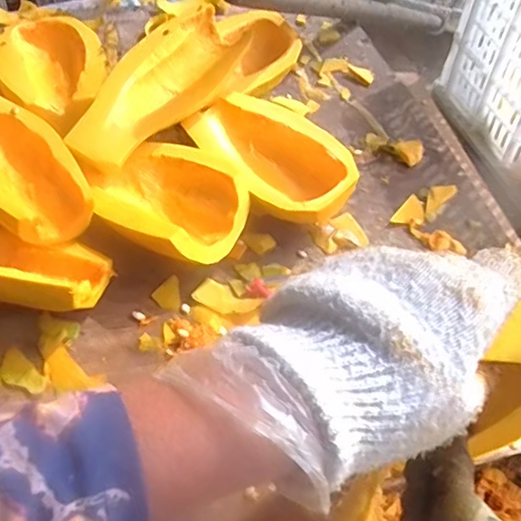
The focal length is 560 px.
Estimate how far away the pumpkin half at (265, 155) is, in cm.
61.2
